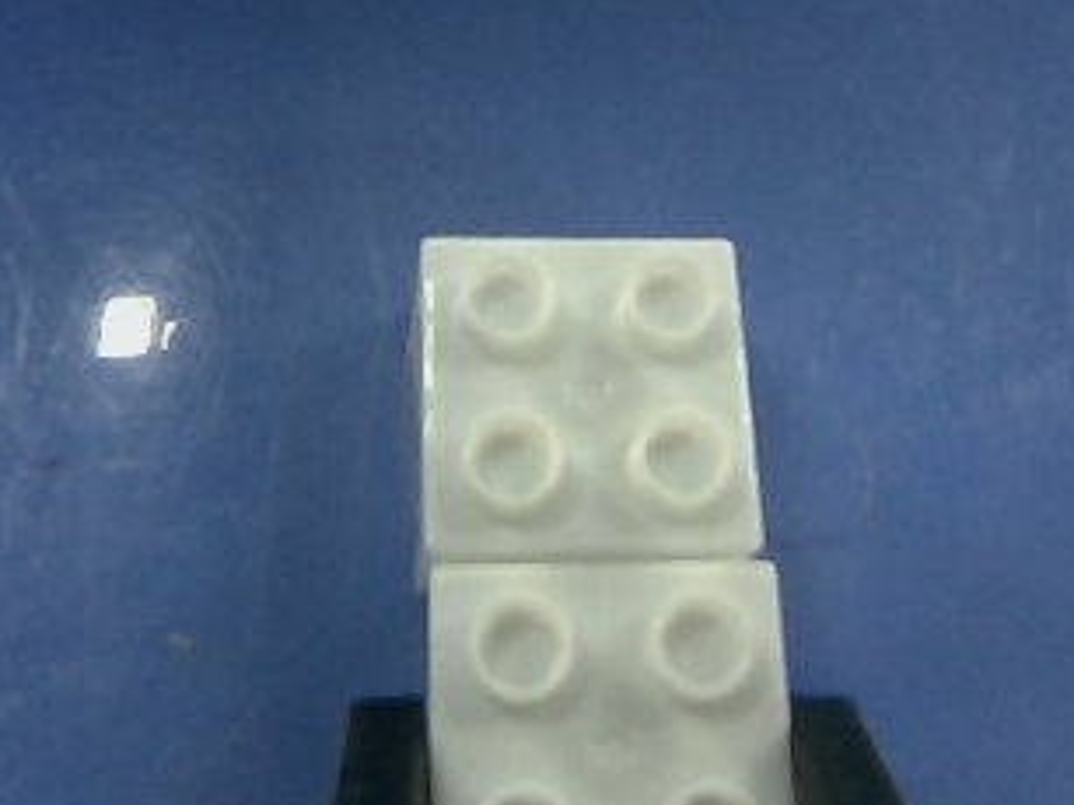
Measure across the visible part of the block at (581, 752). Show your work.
True size: about 3.1 cm
Endpoints: (432, 755), (785, 749)
Apparent size = sqrt((785 - 432)^2 + (755 - 749)^2) = 353 px
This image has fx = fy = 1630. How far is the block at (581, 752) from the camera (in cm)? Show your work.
Depth = focal length * true size / apparent size = 1630 * 3.1 / 353 = 14.3 cm
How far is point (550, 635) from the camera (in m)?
0.147
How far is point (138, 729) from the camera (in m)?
0.160
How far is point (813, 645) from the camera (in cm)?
16.9
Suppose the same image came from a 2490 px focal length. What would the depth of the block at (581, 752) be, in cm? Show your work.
Depth = focal length * true size / apparent size = 2490 * 3.1 / 353 = 21.9 cm
